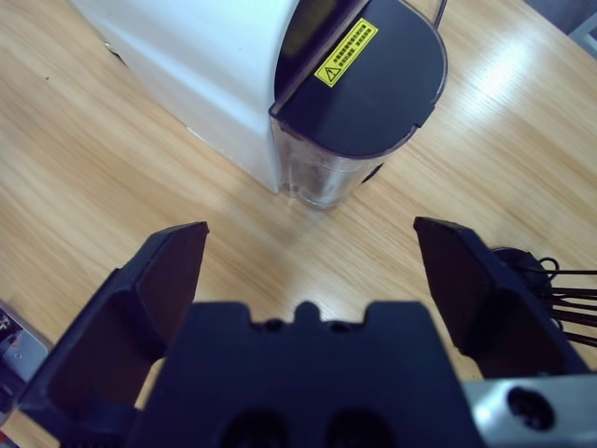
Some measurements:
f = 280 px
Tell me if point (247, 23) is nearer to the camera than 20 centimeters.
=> Yes.
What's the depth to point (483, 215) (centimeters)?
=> About 32.8 centimeters.
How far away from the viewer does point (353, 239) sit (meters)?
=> About 0.315 meters.
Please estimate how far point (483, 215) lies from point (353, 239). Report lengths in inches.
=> About 6.3 inches.
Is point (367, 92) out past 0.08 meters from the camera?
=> Yes.
